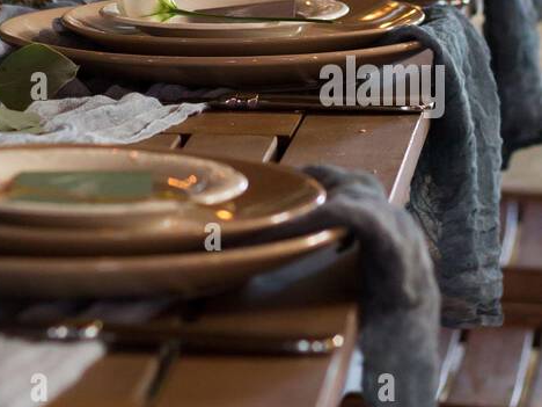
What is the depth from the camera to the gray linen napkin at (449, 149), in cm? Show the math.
Edge pixels: (449, 6), (462, 328)
Actual size across the line of sight ≈ 21.3 cm
Apparent size = √((462 - 449)² + (328 - 6)²) = 322 px
Focal length ≈ 3680 px
Depth = focal length × actual size / apparent size = 3680 × 21.3 / 322 = 243.4 cm
